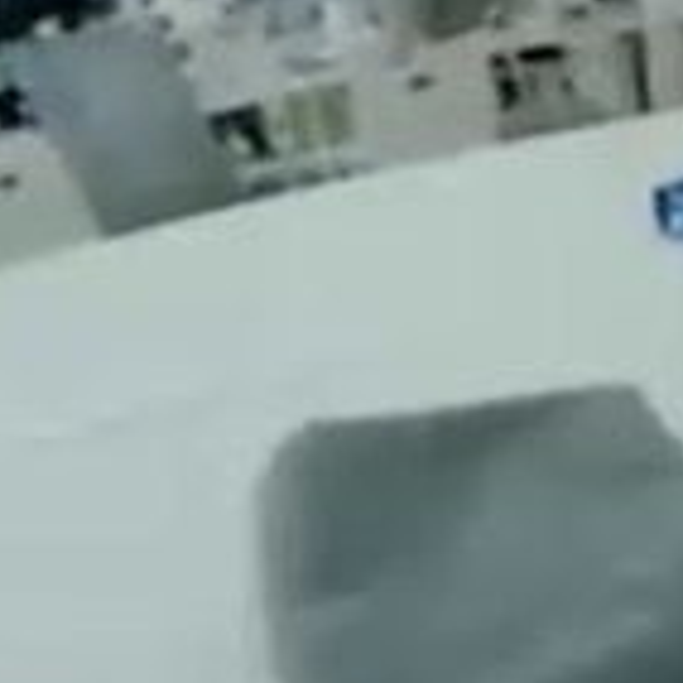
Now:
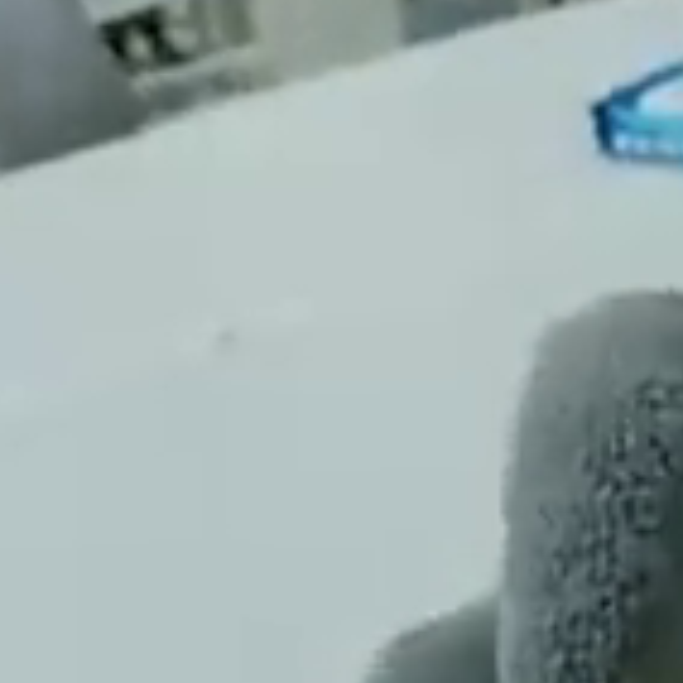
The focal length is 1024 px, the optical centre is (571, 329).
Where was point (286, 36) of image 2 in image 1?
[383, 138]
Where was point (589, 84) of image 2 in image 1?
[654, 173]
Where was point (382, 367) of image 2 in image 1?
[448, 386]
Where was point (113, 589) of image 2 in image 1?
[198, 532]
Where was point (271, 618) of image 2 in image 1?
hidden
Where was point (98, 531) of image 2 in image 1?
[190, 492]
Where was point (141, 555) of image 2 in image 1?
[226, 510]
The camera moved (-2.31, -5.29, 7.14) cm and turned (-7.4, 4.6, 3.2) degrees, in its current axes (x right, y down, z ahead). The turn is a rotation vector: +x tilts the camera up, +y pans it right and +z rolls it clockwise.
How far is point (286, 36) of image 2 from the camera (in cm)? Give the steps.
Same point in image 1: (383, 138)
Lens distortion: too large to triangulate
Depth by eye: about 265.2 cm
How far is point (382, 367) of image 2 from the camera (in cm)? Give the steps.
Same point in image 1: (448, 386)
Lens distortion: small
Corrected for the turn = (448, 386) rotated by (7.4, -4.6, -3.2) degrees = (363, 263)
Disparity in y = 263 - 367 = -104 px
Pixels from centre = 263 - 329 = -66 px
Depth = (focal length * move down - pixels from centre * move ahead) / disparity = (1024 * (-5.29) - (-66) * 7.14) / (-104) = (-5416.96 - (-471.24)) / (-104) = -4945.72 / (-104) = 47.6 cm
